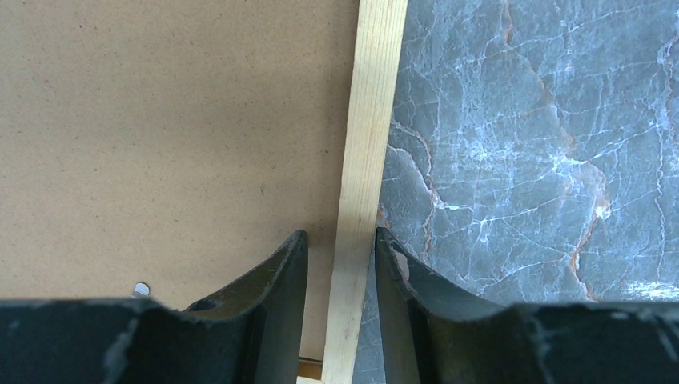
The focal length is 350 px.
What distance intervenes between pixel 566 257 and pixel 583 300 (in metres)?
0.03

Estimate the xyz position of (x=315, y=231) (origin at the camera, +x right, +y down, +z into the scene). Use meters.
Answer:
(-0.013, 0.017, 0.151)

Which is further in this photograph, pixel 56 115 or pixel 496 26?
pixel 56 115

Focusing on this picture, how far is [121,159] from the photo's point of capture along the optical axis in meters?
0.15

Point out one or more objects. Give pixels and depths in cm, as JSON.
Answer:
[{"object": "pale wooden moulding", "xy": [364, 160], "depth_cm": 12.8}]

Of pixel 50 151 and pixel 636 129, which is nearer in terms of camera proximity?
pixel 636 129

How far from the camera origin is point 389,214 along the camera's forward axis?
0.15m

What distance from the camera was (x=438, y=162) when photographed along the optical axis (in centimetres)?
14.1

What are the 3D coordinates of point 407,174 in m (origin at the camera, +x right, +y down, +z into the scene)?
(0.026, -0.008, 0.145)

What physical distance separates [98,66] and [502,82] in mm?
155

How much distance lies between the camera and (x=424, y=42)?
0.412 feet

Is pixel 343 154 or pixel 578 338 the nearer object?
pixel 578 338

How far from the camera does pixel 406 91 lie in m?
0.13

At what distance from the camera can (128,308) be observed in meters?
0.03

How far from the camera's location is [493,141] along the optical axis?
0.445ft

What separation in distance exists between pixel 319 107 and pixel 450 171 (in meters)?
0.06

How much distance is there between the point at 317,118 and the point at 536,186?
3.62 inches

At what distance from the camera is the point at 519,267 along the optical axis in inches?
6.06
